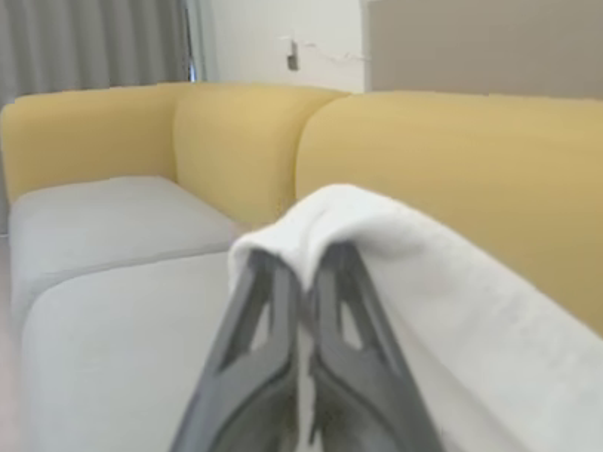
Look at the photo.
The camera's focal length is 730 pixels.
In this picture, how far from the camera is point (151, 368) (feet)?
approximately 3.3 feet
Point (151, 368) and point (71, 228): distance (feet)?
approximately 3.2 feet
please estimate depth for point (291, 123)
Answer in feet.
approximately 5.4 feet
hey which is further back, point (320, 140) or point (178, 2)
point (178, 2)
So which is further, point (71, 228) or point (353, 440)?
point (71, 228)
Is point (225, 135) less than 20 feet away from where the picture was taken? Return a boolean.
true
